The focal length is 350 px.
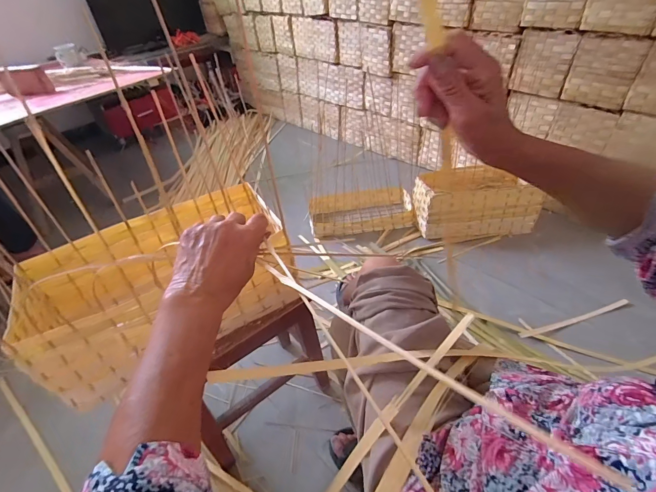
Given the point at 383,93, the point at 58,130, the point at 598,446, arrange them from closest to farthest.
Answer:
the point at 598,446
the point at 383,93
the point at 58,130

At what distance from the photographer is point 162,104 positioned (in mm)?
2356

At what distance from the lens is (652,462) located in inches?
7.59

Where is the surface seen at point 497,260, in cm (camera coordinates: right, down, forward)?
(61.3, 5.1, 125.3)

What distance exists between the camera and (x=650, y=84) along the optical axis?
1.011m

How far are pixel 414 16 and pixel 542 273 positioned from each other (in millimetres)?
1126

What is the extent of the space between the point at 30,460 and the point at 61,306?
62.7 cm

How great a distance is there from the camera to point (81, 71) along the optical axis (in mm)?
1737

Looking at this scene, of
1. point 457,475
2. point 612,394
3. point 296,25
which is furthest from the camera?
point 296,25

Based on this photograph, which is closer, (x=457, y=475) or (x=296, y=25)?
(x=457, y=475)

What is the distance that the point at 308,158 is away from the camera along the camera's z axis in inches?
75.64

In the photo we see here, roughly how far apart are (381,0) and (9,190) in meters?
1.658

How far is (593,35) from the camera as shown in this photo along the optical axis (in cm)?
105.6

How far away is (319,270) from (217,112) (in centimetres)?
181.8

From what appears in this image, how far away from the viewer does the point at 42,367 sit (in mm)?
481

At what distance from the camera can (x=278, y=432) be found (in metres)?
0.869

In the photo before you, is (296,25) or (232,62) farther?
(232,62)

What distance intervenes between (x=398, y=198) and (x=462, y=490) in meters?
1.309

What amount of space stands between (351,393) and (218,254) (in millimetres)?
274

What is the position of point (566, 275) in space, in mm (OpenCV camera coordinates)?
(803, 99, 1165)

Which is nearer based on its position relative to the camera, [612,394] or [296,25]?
[612,394]

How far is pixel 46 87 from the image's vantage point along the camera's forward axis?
5.186 ft

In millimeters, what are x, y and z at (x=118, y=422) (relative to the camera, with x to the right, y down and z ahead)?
(-137, 115, 226)
